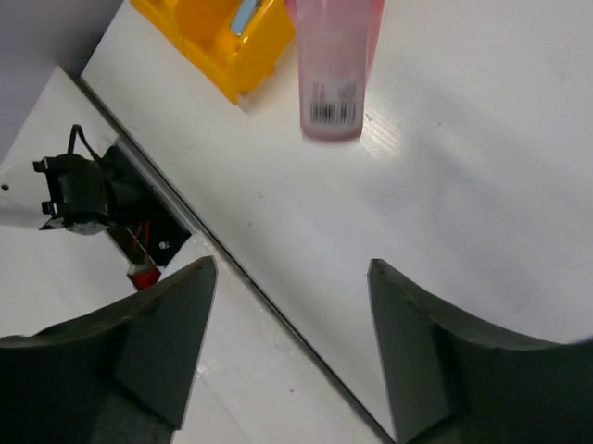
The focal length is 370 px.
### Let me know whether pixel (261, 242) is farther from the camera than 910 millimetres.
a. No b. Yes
a. No

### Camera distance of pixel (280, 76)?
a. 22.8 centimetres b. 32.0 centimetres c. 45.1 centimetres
c. 45.1 centimetres

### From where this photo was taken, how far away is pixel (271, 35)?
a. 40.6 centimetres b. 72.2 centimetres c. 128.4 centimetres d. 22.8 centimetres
a. 40.6 centimetres

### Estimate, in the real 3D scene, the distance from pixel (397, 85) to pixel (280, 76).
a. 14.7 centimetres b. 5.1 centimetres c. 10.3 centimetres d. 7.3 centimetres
a. 14.7 centimetres

